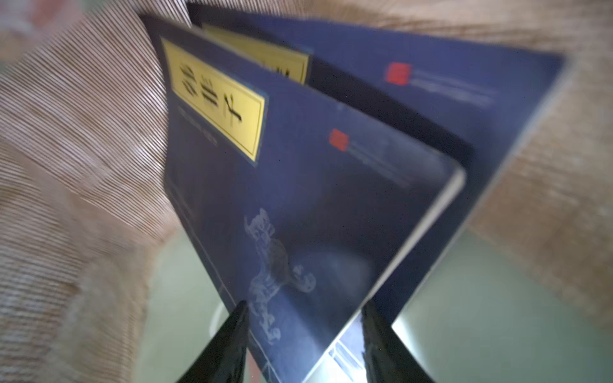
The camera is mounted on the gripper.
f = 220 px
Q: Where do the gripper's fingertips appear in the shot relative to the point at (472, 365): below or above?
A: above
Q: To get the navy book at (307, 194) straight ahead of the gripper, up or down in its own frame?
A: up
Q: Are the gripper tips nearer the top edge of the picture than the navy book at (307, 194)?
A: no
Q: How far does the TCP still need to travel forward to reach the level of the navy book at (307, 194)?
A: 0.6 in
